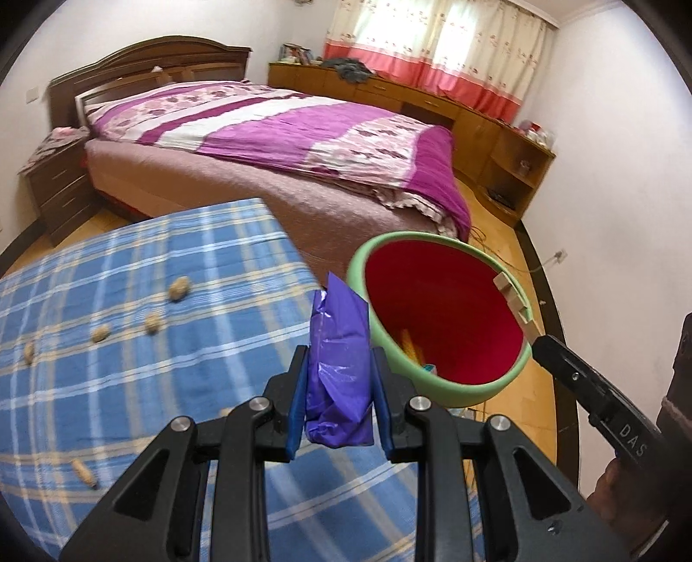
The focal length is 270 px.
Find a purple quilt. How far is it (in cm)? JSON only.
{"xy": [347, 147], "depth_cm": 73.0}
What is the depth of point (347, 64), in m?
2.175
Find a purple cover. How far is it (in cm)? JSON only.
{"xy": [337, 399], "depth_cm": 9.5}
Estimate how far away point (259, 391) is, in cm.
20.0
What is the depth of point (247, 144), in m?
0.726
